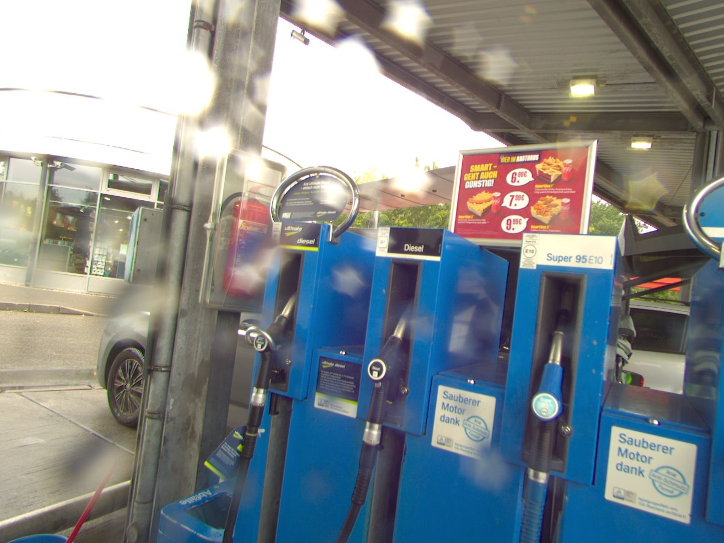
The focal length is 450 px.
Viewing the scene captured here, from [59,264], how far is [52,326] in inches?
256

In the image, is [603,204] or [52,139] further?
[52,139]

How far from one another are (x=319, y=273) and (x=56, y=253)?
1547 centimetres

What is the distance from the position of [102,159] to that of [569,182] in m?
14.5

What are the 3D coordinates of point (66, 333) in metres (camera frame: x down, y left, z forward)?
(1.03, 5.08, 7.88)

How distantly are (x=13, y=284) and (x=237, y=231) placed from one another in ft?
49.0

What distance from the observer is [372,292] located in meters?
1.59

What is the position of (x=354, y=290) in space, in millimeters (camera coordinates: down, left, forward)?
(64, 23, 1551)

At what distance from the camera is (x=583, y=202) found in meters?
1.13

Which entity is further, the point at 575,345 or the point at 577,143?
the point at 575,345

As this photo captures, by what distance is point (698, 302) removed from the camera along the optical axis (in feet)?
4.12

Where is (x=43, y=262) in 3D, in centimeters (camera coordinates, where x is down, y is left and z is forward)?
(-25, 952, 1377)

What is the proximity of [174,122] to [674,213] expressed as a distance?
51.2 feet

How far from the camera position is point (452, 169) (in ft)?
4.55

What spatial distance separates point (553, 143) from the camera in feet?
3.90

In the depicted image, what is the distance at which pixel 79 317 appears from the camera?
9709mm

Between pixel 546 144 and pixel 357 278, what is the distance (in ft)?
2.30

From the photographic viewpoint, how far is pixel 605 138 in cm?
117

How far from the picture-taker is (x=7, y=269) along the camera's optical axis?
1356 centimetres

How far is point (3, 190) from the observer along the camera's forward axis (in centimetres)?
1489

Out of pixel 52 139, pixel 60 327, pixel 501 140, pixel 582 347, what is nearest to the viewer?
pixel 501 140

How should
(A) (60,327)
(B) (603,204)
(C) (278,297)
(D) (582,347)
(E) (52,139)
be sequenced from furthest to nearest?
(E) (52,139) → (A) (60,327) → (D) (582,347) → (C) (278,297) → (B) (603,204)

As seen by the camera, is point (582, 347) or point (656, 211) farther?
point (656, 211)
